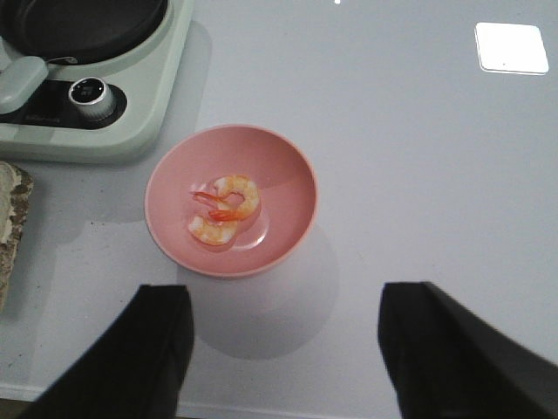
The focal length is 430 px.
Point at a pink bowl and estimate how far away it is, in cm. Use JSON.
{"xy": [223, 150], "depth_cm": 37.2}
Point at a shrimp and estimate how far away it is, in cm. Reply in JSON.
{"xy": [210, 233], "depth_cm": 35.7}
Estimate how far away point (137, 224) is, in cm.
38.4
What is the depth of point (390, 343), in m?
0.104
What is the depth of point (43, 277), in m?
0.362
